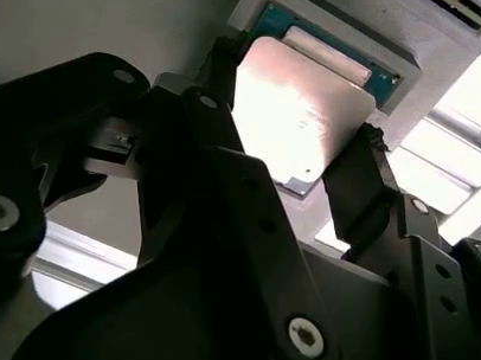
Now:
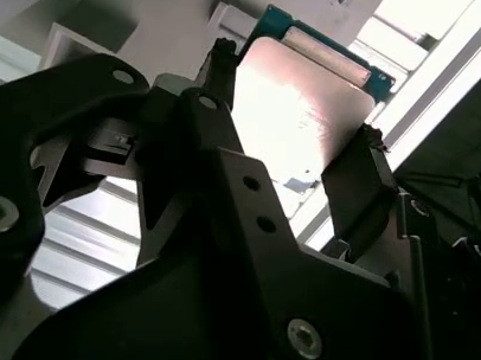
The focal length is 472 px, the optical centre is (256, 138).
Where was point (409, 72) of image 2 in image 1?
[471, 189]
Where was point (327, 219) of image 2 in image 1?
out of view
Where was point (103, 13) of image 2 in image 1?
hidden
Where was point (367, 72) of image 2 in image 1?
moved
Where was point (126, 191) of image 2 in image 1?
hidden
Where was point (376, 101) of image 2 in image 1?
moved
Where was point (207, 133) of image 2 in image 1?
on the gripper
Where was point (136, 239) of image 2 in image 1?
out of view
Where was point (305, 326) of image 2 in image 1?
on the gripper
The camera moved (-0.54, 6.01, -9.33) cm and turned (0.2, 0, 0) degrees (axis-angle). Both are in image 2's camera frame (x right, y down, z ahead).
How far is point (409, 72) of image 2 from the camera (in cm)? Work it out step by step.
Same point in image 1: (471, 189)
Lens distortion: small
Without the rotation = (471, 189) rotated by (-0.2, 0, 0) degrees = (471, 191)
Parallax in y = 191 − 72 = 119 px
Pixels from centre = 191 − 138 = 53 px
Depth = (focal length × move down − pixels from centre × move ahead) / parallax = (472 × 6.01 − 53 × (-9.33)) / 119 = (2836.72 − (-494.49)) / 119 = 3331.21 / 119 = 28.0 cm
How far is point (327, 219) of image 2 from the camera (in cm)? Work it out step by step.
Same point in image 1: out of view, so can't triangulate
Estimated depth ≈ 34.3 cm
